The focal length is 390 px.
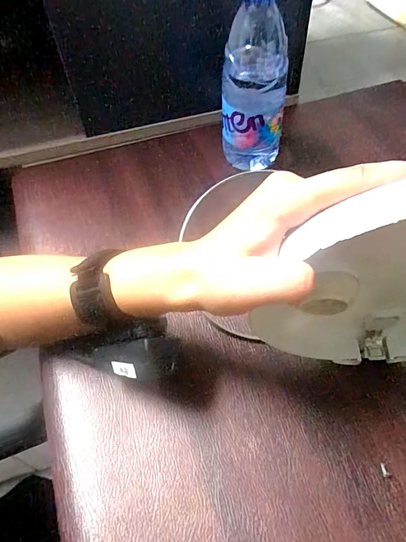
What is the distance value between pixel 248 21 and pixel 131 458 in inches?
15.83

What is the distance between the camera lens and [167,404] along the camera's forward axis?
12.89 inches

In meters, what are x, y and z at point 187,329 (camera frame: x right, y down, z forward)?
(-0.013, 0.054, 0.363)

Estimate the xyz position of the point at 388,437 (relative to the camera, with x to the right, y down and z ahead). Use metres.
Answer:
(0.146, 0.131, 0.299)

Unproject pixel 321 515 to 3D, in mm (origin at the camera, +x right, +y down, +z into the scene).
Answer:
(85, 174, 271)

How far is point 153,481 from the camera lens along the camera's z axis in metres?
0.291

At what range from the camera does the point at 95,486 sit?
289 mm

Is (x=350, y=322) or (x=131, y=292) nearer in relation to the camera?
(x=131, y=292)

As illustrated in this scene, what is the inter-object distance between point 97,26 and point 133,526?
17.89 inches

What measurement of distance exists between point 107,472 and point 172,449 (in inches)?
1.98

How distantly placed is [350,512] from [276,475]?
0.185 feet

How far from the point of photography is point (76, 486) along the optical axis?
11.45 inches

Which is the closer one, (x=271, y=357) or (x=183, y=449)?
(x=183, y=449)

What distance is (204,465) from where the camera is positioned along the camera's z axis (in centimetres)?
29.6

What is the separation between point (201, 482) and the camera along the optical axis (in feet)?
0.948

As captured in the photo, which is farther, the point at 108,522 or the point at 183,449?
the point at 183,449

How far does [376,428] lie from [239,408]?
110mm

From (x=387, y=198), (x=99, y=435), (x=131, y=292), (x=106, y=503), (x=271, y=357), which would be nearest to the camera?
(x=387, y=198)

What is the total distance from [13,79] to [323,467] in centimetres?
50.9

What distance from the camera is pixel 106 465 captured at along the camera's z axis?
0.979ft

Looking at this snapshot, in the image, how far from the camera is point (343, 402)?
1.041 feet

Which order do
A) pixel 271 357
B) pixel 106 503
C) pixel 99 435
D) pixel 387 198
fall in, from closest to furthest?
1. pixel 387 198
2. pixel 106 503
3. pixel 99 435
4. pixel 271 357

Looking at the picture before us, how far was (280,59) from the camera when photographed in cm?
40.9
